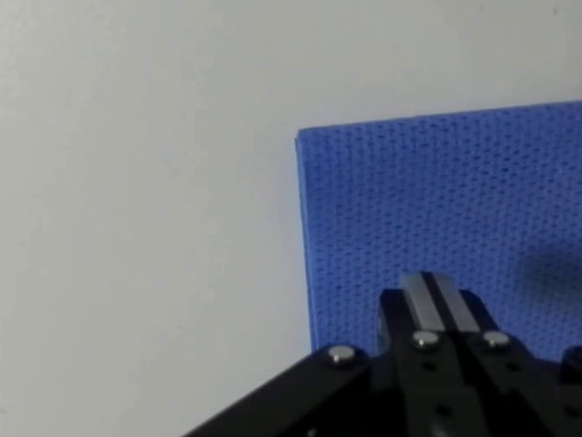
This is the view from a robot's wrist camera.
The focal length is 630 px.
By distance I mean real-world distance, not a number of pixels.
<question>What is the direct line distance between point <554, 185> and point <408, 402>?</question>
<answer>approx. 131 mm</answer>
<question>What is the direct line distance between point <46, 354> and point <293, 228>?</question>
<answer>approx. 109 mm</answer>
<question>What is the direct line distance between point <300, 292> and point <53, 358>?</question>
<answer>approx. 100 mm</answer>
